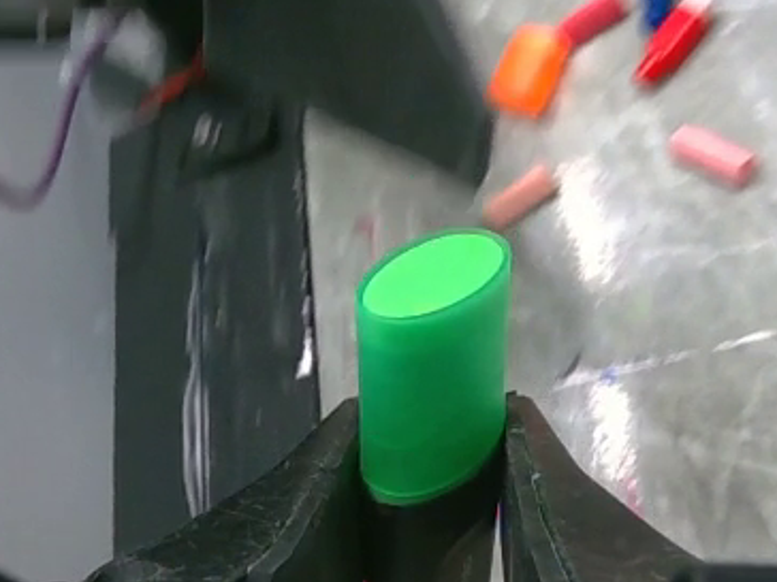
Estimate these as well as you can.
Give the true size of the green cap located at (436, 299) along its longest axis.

1.4 in

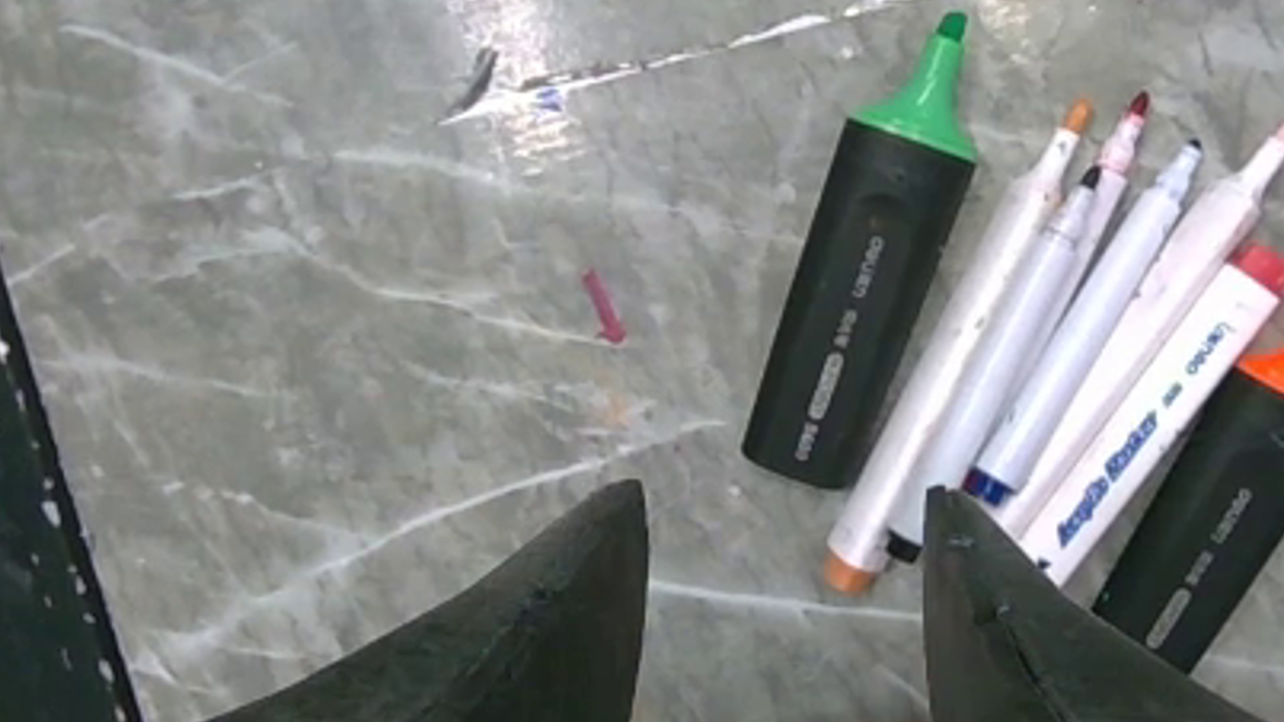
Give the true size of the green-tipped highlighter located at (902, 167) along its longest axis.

3.9 in

